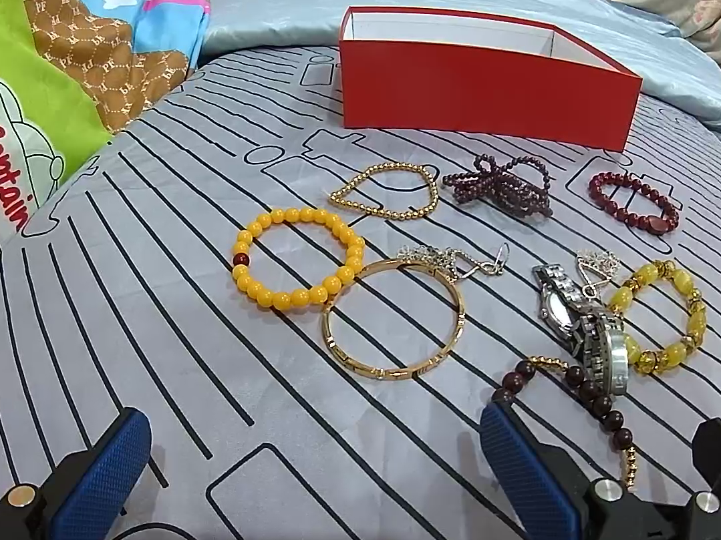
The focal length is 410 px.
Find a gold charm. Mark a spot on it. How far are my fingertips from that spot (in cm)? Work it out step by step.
Where the fingertips would meet: at (311, 394), depth ≈ 13.1 cm
Gold charm: at (361, 177), depth ≈ 22.5 cm
Forward = object depth − fingertip depth = 22.5 − 13.1 = 9.4 cm
Right of the fingertips ≈ 2.8 cm
Down from the fingertips ≈ -9.7 cm
Total distance = √(forward² + right² + down²) = √(9.4² + 2.8² + (-9.7)²) = 13.8 cm
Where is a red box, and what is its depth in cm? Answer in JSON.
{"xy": [428, 69], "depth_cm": 23.4}
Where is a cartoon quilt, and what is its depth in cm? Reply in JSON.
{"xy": [16, 3], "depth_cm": 23.9}
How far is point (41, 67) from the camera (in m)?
0.26
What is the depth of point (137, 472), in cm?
10.5
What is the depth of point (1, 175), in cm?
22.1
